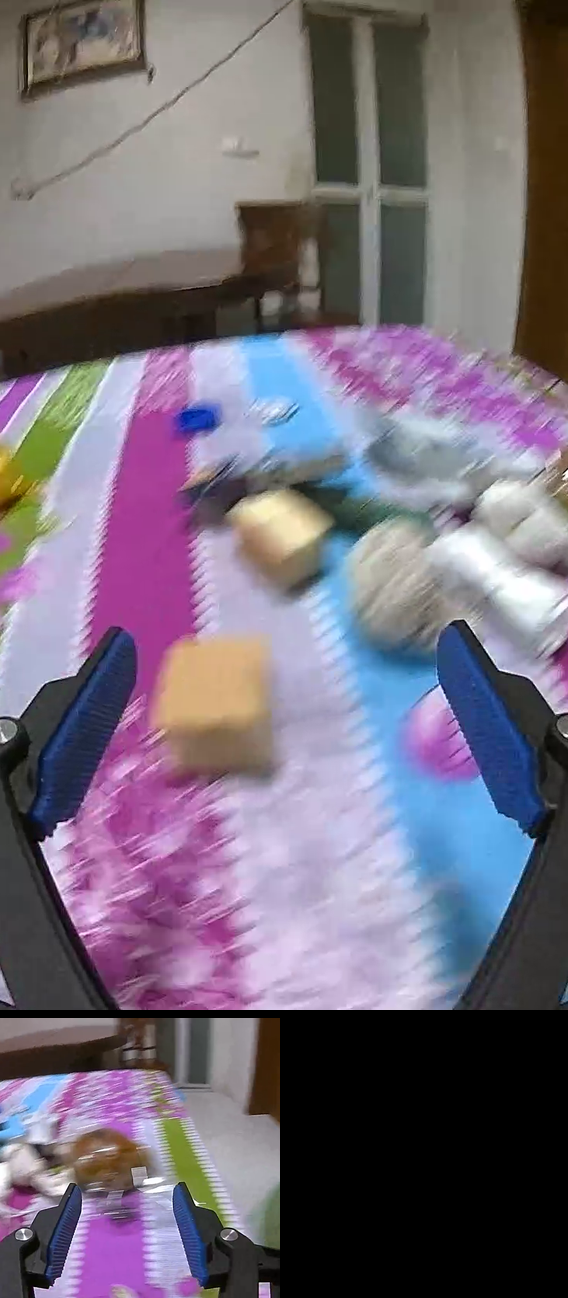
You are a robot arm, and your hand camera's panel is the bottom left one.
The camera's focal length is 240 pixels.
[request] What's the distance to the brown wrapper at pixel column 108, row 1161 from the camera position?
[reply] The brown wrapper at pixel column 108, row 1161 sits about 24.8 centimetres away.
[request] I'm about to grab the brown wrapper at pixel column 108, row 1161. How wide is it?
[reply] Something like 9.2 centimetres.
